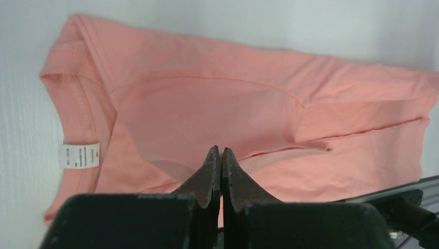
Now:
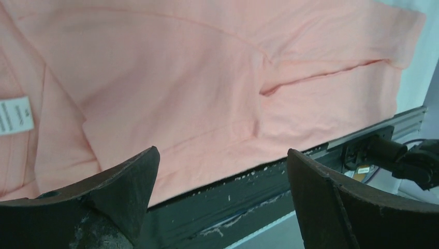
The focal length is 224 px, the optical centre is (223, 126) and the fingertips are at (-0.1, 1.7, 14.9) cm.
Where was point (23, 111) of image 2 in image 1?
[94, 153]
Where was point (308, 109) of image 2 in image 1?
[321, 167]
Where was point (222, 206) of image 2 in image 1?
out of view
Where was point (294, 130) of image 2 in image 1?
[307, 186]
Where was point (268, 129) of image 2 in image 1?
[281, 182]
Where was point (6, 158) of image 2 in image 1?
[77, 186]
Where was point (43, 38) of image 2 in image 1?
[122, 103]
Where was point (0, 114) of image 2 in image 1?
[82, 154]
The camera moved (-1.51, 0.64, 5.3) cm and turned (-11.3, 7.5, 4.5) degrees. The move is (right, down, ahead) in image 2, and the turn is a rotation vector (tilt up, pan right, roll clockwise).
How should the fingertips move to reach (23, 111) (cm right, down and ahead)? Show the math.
In image 1: (94, 153)
Lens distortion: small, but the shift is too small to rely on once the turn is undone
Depth ≈ 16.6 cm
Right of the camera ≈ -15.1 cm
Down from the camera ≈ -1.1 cm
From the fingertips = (right, down, depth) - fingertips = (-15.1, -1.1, 16.6) - (-0.1, 1.7, 14.9) = (-15.0, -2.8, 1.7) cm
Is that point where the fingertips would close? no
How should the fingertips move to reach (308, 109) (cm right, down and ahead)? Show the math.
In image 1: (321, 167)
Lens distortion: small
Corrected for the turn = (321, 167) rotated by (11.3, -7.5, -4.5) degrees = (288, 115)
Shift in x = 288 - 308 = -20 px
Pixels from centre = 288 - 223 = 65 px
Depth = (focal length · move right - pixels from centre · move ahead) / shift = (224 · (-1.51) - 65 · 5.3) / (-20) = (-338.24 - 344.5) / (-20) = -682.74 / (-20) = 34.1 cm
Right of the camera = (x - centre x) · depth / focal length = (308 - 223) · 34.1 / 224 = 12.9 cm
Down from the camera = (y - centre y) · depth / focal length = (109 - 126) · 34.1 / 224 = -2.6 cm
From the fingertips = (right, down, depth) - fingertips = (12.9, -2.6, 34.1) - (-0.1, 1.7, 14.9) = (13.0, -4.3, 19.2) cm
Is that point where the fingertips would close? no
